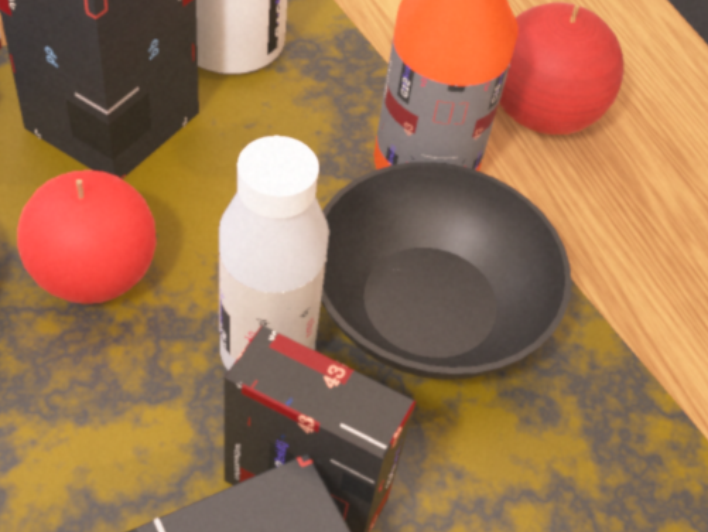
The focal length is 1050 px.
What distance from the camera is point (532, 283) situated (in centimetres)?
51.7

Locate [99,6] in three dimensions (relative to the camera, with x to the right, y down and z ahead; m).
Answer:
(-0.110, -0.113, 0.460)

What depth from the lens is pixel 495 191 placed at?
1.738 feet

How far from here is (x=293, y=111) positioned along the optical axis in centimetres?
59.6

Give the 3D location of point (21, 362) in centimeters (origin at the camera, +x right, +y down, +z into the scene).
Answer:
(-15.0, 4.4, 48.2)

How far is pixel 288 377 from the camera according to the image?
0.390 m

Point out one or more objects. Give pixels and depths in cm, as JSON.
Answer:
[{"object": "box", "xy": [314, 420], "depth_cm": 38.0}, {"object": "bottle", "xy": [272, 248], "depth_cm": 41.0}, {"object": "bowl", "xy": [443, 270], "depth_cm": 53.2}]

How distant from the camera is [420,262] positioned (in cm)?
53.4

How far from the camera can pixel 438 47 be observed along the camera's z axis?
486mm

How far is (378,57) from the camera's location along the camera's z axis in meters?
0.630

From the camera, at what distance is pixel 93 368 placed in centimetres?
48.4
